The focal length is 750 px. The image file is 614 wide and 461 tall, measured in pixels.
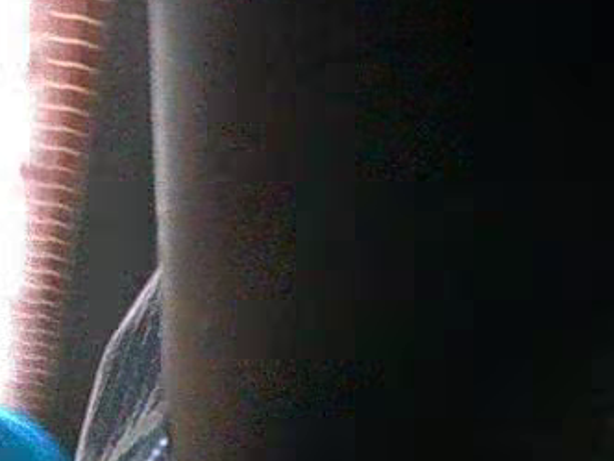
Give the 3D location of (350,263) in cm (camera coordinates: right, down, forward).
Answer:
(0.4, 0.3, 6.8)

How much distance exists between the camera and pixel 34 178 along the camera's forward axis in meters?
0.561

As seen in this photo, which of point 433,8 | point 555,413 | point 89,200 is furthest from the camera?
point 89,200

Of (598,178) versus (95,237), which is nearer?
(598,178)

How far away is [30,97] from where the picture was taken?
0.530 m

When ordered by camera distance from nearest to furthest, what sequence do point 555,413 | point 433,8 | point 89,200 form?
point 433,8 < point 555,413 < point 89,200

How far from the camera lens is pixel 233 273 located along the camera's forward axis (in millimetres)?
73

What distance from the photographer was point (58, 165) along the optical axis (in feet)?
1.819

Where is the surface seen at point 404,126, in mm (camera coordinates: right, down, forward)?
(8, -8, 60)

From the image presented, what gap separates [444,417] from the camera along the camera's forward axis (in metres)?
0.074

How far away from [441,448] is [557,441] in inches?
0.45

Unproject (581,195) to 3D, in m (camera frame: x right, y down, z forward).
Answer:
(0.022, -0.003, 0.063)

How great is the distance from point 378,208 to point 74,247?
58.3 cm

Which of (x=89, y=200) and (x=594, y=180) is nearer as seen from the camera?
(x=594, y=180)

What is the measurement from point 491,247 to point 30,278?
2.021 feet

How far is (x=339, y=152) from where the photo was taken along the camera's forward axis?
2.46 inches

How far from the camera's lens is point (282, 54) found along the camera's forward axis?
0.196 ft

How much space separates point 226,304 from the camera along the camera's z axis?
75mm

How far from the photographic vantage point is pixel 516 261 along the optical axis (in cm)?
6.6

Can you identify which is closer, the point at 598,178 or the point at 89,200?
the point at 598,178

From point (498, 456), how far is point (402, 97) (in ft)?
0.126

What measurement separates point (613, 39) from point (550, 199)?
13 millimetres
